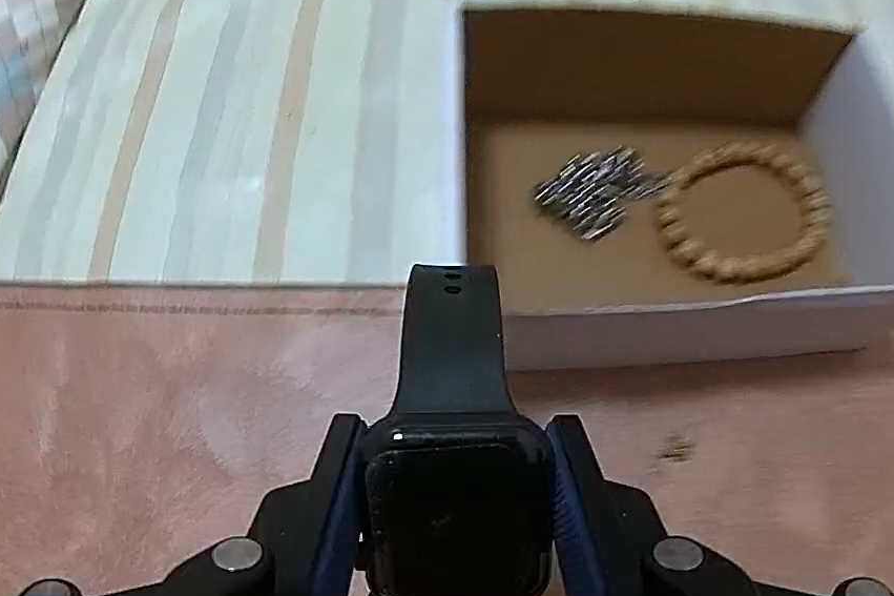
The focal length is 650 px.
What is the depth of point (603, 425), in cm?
23.1
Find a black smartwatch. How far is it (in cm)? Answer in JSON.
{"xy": [457, 472], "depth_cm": 10.2}
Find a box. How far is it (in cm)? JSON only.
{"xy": [551, 83], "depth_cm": 26.5}
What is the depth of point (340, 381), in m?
0.240
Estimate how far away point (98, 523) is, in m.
0.215
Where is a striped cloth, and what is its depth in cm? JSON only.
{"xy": [235, 121], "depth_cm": 29.1}
